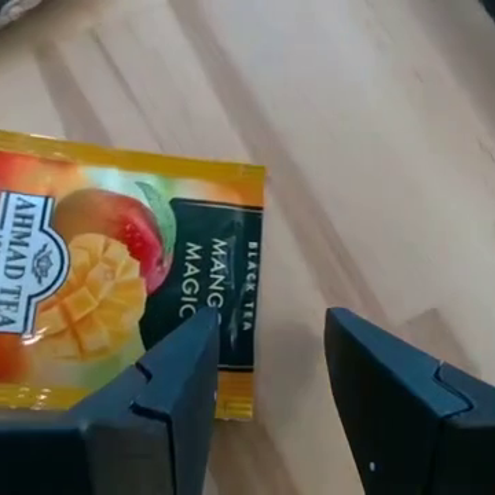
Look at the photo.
how much to move the arm left or right and up or down so it lines up with the orange mango sachet at pixel [85, 281]
Report lengths in metres.
0.045m left and 0.013m up
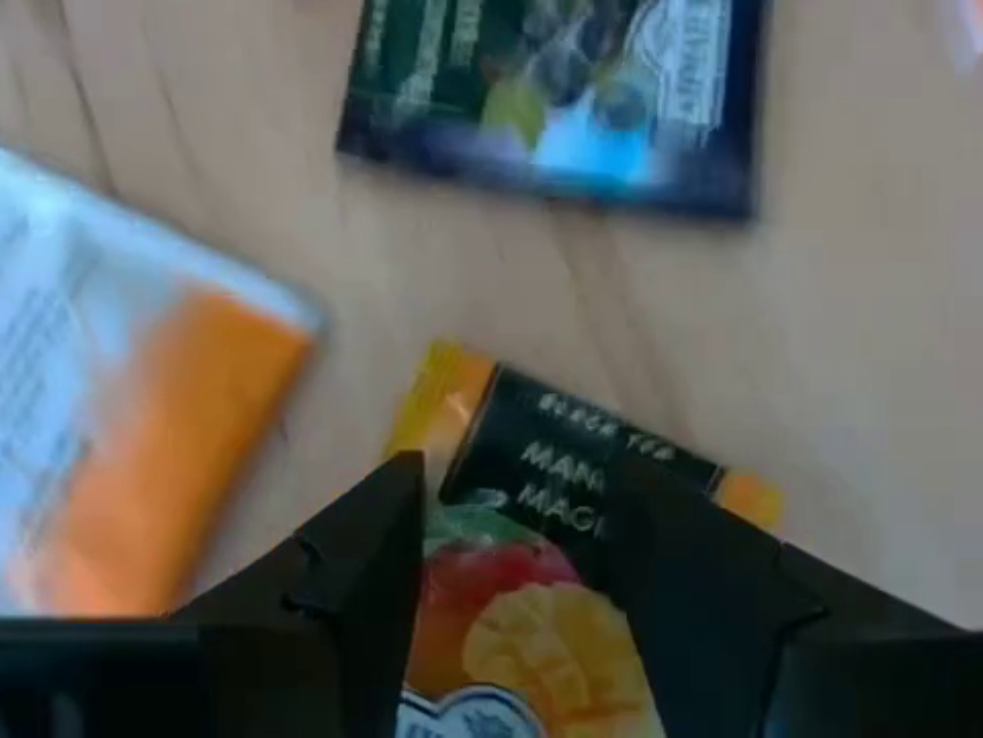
how much to move the arm left or right and up or down so it lines up with the white-orange sachet at pixel [33, 452]
Report lengths in metres.
0.079m left and 0.008m up
